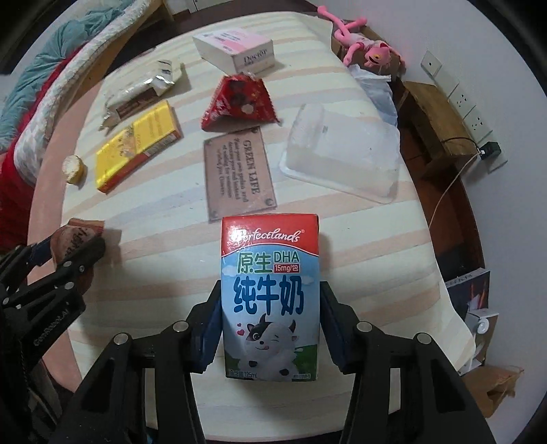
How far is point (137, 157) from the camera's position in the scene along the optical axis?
0.541ft

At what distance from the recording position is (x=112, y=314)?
5.80 inches

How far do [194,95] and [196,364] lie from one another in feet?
0.800

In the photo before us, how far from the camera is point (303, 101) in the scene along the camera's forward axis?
160 millimetres

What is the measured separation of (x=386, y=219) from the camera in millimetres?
141

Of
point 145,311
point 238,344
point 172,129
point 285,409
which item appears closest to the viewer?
point 238,344

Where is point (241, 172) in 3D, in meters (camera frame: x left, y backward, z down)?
(0.025, -0.160, -0.046)

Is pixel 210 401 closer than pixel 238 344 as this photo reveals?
No

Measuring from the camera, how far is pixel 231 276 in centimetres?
9.6

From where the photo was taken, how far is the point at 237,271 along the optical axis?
9.7 cm

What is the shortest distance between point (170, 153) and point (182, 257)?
0.335ft

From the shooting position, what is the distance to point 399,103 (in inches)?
21.51

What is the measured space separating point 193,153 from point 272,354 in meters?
0.167

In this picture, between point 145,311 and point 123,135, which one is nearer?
point 145,311

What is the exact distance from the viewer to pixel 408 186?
0.143 meters

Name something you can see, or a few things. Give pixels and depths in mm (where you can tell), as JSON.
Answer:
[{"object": "clear plastic tray", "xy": [342, 150]}, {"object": "yellow book", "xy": [137, 147], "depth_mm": 163}, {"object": "brown card", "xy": [239, 171], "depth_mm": 160}, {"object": "red crumpled wrapper", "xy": [239, 102], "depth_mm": 143}, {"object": "table", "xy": [164, 212], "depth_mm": 162}, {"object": "silver wrapper", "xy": [140, 92], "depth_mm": 163}]

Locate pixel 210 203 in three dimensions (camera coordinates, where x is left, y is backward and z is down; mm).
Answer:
(48, -157, -22)

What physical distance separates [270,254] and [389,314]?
0.329 ft
